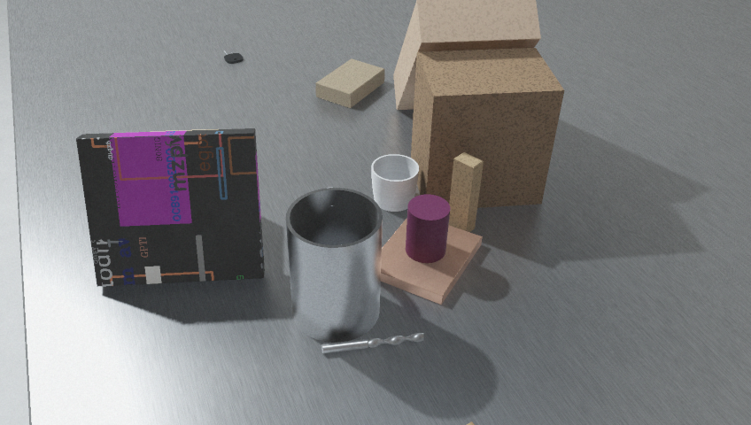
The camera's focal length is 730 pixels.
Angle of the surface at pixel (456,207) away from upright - 0°
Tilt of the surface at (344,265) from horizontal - 90°
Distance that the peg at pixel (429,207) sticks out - 4.9 centimeters
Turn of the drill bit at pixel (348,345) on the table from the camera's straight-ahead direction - 79°
